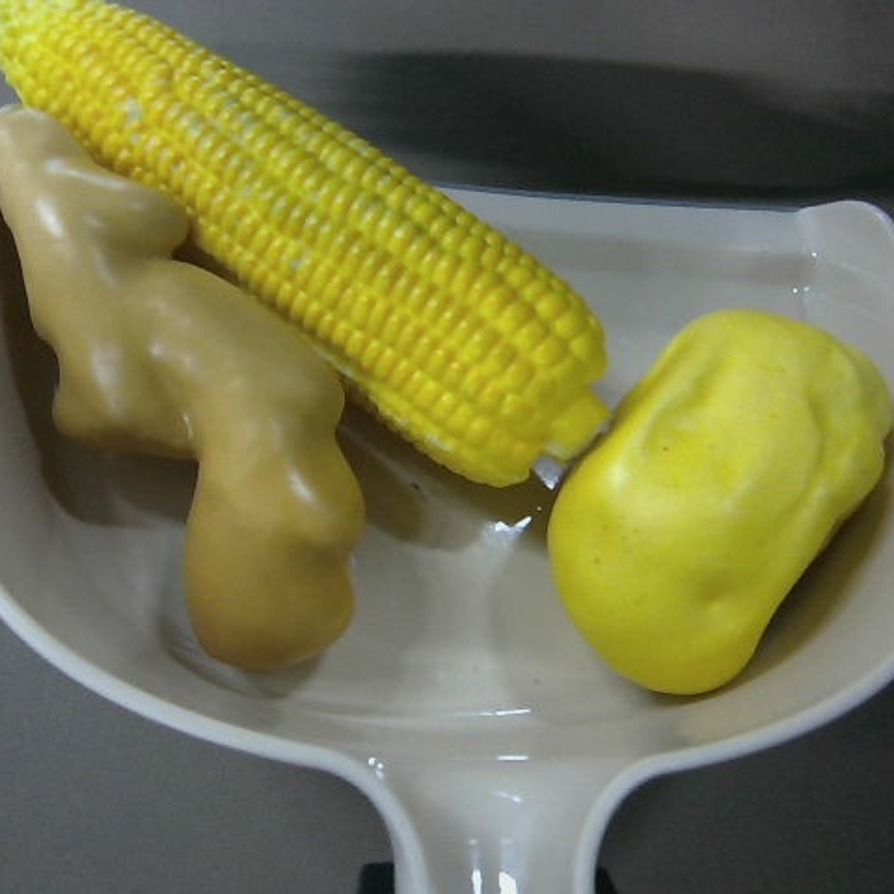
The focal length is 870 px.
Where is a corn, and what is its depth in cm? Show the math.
Location: (447, 326)
Opposite edges: (232, 277), (350, 132)
Apparent span = sqrt((350 - 232)^2 + (277 - 132)^2) = 187 px
Actual span: about 4.3 cm
Distance = focal length * actual span / apparent span = 870 * 4.3 / 187 = 20.0 cm
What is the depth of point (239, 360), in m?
0.179
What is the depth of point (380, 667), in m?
0.203
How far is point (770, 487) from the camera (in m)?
0.173
